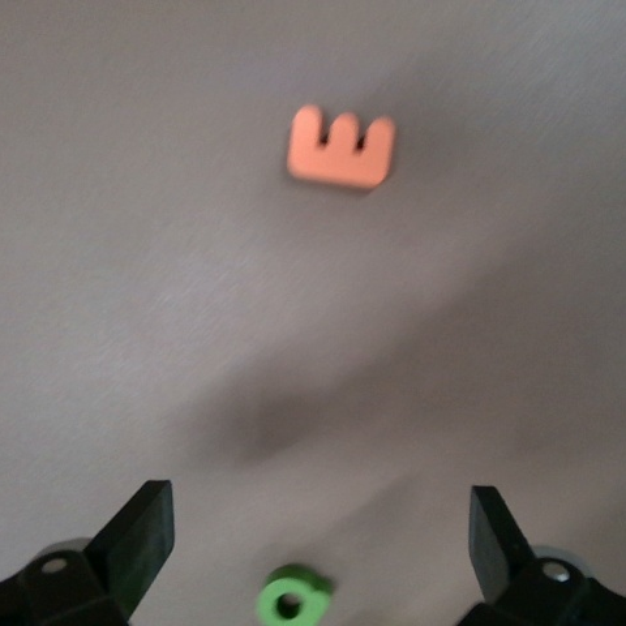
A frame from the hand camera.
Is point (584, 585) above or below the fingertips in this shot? below
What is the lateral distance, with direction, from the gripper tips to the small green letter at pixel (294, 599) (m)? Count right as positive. -0.013
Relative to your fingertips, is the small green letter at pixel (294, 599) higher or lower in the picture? lower
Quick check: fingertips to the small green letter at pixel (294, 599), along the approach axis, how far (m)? 0.030
